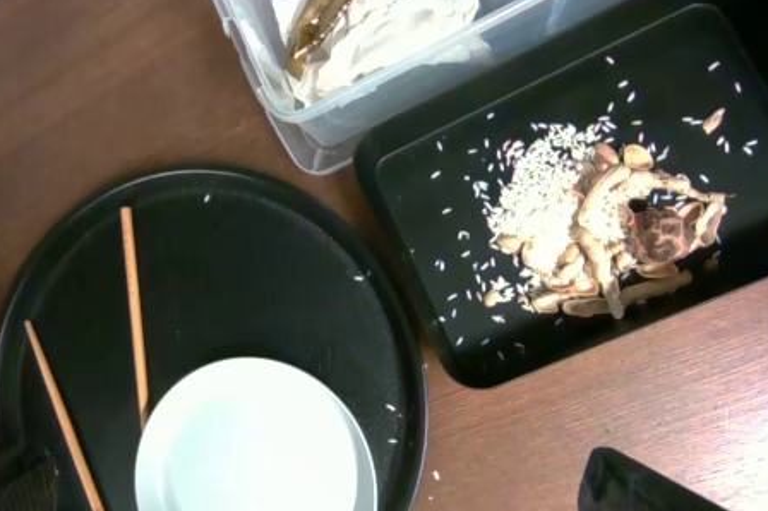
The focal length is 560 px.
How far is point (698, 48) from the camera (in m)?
0.37
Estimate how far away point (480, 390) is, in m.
0.39
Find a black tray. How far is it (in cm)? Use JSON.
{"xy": [705, 19], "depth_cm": 36.7}
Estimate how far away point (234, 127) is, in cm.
44.6
